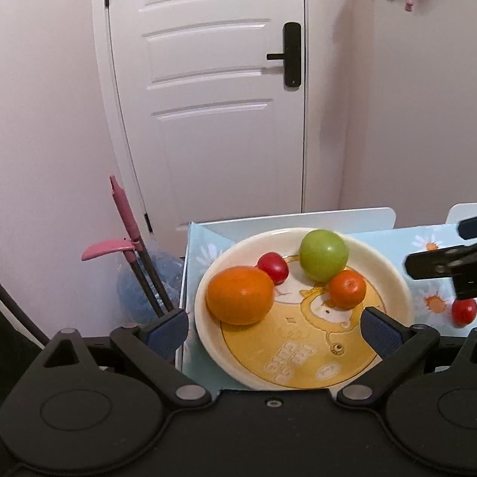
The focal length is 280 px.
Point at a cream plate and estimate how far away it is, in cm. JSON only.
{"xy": [308, 342], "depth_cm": 24.2}
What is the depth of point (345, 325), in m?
0.255
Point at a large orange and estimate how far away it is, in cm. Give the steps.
Pixel: (240, 293)
Edge pixels: (206, 295), (273, 295)
Apparent span = 273 - 206 = 67 px
Physical span ≈ 5.9 cm
Depth = focal length × physical span / apparent span = 280 × 5.9 / 67 = 24.7 cm
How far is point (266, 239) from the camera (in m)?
0.315
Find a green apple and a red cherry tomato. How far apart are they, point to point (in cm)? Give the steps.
Green apple: at (323, 250), depth ≈ 27.1 cm
Red cherry tomato: at (272, 264), depth ≈ 28.9 cm
Gap in the image plane ≈ 5.1 cm
Depth gap = 28.9 - 27.1 = 1.8 cm
Distance = √(gap in the image plane² + depth gap²) = √(5.1² + 1.8²) = 5.4 cm
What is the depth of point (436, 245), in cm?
34.9
